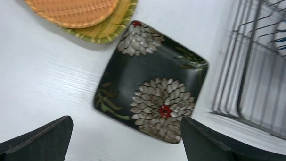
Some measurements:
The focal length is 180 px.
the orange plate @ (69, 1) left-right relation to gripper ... left
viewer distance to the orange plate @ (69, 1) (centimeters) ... 32.1
